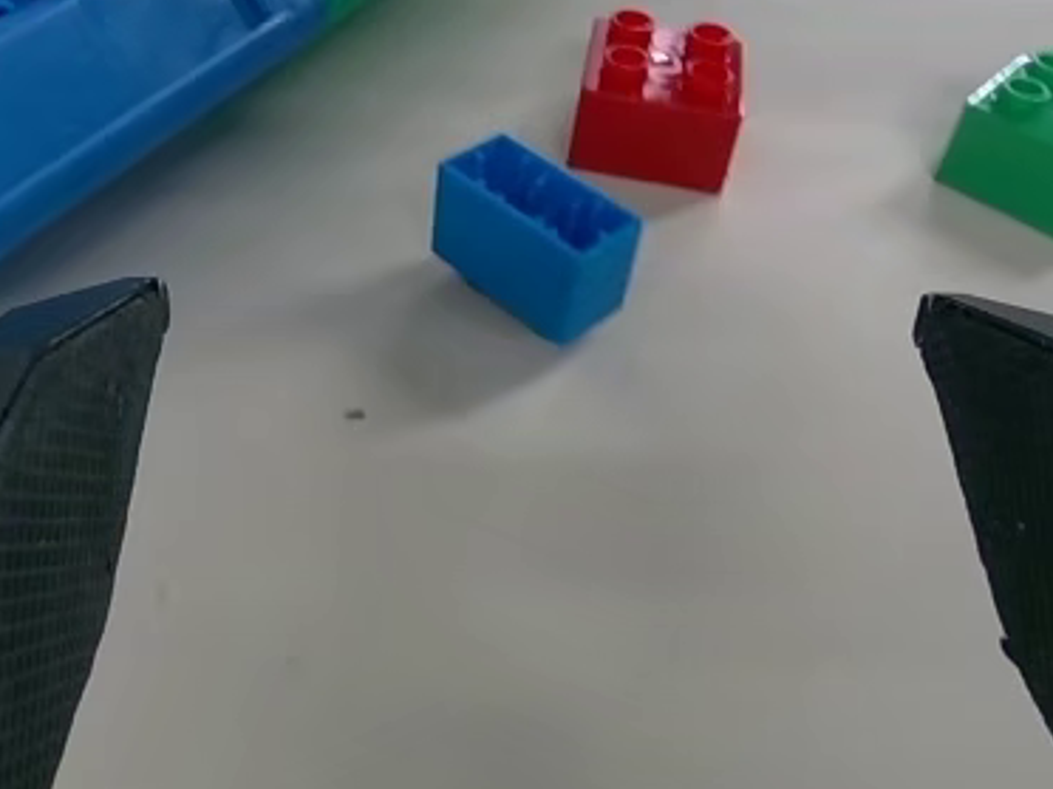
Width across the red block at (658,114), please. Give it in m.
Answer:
Around 0.030 m.
